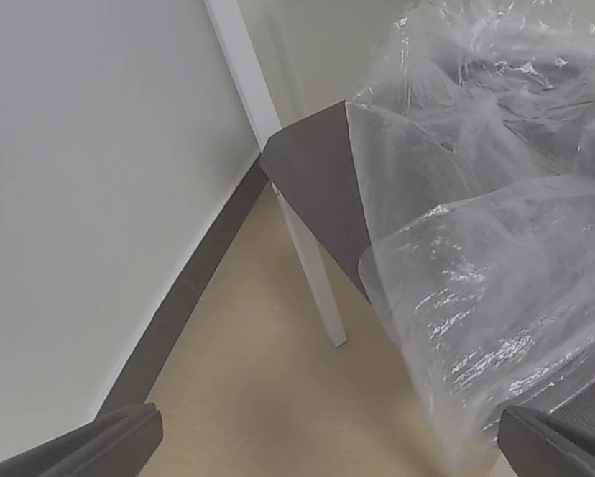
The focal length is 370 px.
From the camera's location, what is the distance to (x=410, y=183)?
17.0cm

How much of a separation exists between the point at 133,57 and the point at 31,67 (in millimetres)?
221

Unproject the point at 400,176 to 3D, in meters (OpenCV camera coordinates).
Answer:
(0.049, -0.030, 0.173)

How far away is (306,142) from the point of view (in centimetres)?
32.8

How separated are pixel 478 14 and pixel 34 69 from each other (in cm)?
59.9

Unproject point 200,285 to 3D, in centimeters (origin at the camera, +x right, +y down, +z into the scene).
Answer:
(-22.5, 11.0, 85.3)

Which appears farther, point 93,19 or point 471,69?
point 93,19

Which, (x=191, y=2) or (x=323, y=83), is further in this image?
(x=191, y=2)

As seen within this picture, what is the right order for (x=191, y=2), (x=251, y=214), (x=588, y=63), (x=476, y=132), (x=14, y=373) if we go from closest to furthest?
(x=476, y=132)
(x=588, y=63)
(x=14, y=373)
(x=191, y=2)
(x=251, y=214)

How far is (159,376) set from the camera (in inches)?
28.43

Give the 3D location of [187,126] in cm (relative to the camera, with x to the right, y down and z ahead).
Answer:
(-25.2, -25.2, 81.1)

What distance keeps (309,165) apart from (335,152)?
23 millimetres

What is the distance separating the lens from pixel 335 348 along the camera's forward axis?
2.169ft

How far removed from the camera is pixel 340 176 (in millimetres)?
264

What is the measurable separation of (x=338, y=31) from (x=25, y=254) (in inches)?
23.60

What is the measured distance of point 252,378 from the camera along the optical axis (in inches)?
26.14

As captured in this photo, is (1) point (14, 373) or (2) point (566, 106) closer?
(2) point (566, 106)

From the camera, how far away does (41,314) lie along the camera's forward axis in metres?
0.51

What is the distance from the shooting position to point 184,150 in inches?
31.68

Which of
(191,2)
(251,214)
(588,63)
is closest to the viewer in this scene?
(588,63)

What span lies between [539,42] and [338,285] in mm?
582

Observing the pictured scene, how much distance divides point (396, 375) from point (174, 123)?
66.9 centimetres

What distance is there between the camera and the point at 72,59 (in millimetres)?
533
